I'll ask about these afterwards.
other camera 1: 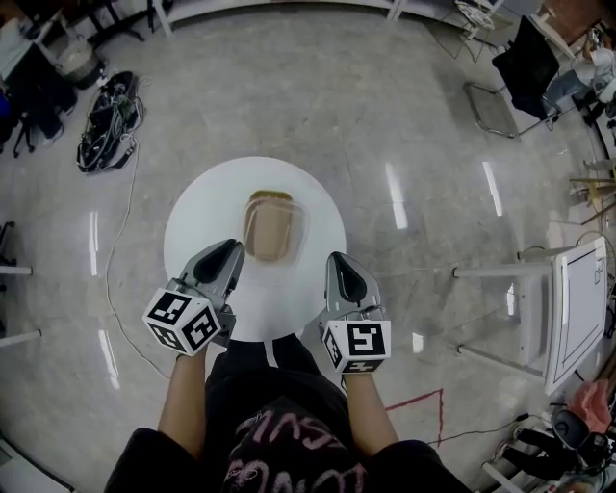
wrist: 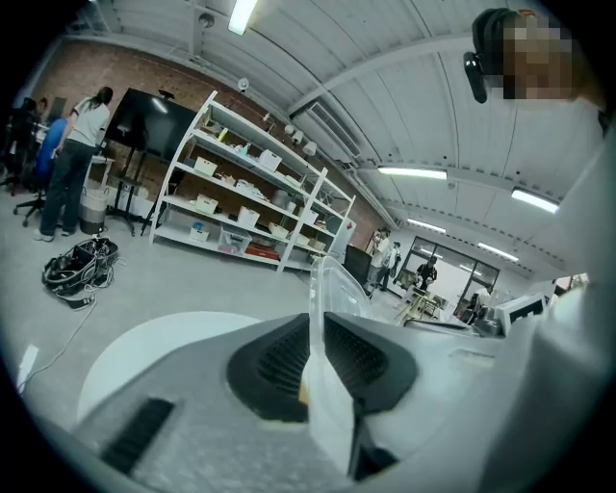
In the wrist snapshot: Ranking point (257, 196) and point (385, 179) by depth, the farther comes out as point (385, 179).
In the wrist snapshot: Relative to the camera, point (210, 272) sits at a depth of 165 cm.
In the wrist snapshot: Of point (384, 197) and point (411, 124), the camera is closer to point (411, 124).
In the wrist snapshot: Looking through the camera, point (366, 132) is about 231 cm away.
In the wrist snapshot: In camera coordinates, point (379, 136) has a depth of 224 cm.
